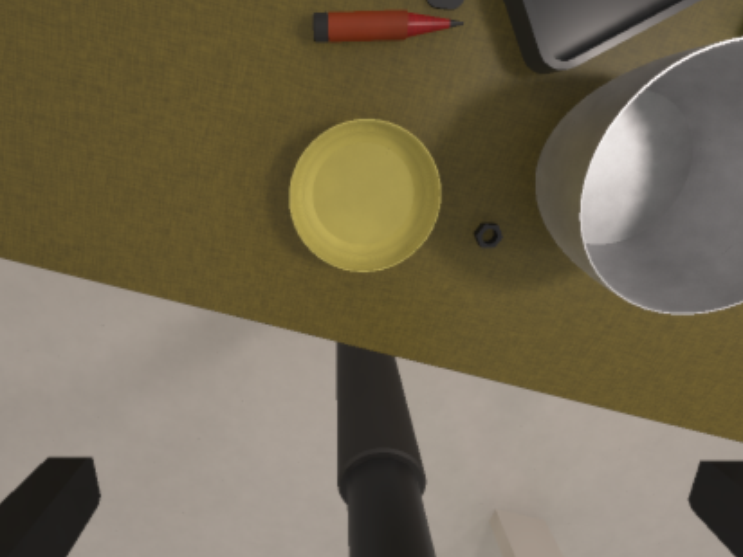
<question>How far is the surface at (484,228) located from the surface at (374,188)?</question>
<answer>About 0.096 meters</answer>
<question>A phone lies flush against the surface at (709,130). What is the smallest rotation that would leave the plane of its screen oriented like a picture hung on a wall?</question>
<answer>About 19°</answer>
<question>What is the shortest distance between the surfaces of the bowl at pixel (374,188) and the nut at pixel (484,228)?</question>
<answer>About 0.045 meters</answer>
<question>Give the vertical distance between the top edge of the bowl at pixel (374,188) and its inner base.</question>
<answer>About 0.023 meters</answer>
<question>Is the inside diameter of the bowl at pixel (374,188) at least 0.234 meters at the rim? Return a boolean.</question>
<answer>False</answer>
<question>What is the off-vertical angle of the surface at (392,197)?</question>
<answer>About 90°</answer>
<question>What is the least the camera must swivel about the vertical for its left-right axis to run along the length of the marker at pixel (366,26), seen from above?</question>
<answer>About 1°</answer>
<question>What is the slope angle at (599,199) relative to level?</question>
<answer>About 0°</answer>
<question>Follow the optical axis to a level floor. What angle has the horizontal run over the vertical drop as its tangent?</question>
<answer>About 20°</answer>
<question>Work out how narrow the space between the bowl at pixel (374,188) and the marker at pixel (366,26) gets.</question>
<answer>About 0.055 meters</answer>
